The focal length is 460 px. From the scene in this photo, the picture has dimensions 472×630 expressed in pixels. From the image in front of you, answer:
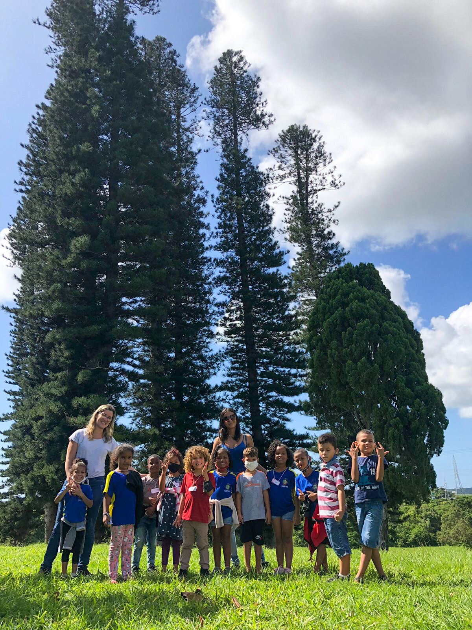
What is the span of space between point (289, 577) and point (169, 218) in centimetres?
1549

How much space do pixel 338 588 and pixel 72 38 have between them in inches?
805

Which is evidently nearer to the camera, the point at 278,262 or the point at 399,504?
the point at 399,504

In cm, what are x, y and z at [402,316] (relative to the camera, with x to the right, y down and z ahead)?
(612, 5, 1695)

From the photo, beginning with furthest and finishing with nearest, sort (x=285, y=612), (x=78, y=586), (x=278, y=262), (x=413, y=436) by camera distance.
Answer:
(x=278, y=262) > (x=413, y=436) > (x=78, y=586) > (x=285, y=612)

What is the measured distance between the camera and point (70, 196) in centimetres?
1553

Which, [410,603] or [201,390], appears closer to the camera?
[410,603]

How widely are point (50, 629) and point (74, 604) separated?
0.65 meters

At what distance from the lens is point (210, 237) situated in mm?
20453

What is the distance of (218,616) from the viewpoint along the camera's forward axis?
127 inches

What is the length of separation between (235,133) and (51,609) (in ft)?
74.0

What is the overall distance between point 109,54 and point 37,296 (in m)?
9.89

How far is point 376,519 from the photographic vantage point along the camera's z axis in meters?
4.57

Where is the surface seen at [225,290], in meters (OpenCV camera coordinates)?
(-0.44, -1.05, 20.11)

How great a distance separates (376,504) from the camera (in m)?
4.66

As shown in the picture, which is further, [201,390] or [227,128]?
[227,128]

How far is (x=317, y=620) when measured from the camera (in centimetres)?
299

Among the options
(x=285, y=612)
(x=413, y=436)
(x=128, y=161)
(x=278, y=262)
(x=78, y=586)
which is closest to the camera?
(x=285, y=612)

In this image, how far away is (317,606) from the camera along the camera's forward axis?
3291 mm

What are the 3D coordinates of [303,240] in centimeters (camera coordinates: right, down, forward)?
(330, -367, 2272)

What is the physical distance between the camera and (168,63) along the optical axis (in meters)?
23.6

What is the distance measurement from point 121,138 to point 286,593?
53.2 feet

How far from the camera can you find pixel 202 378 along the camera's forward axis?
58.0ft
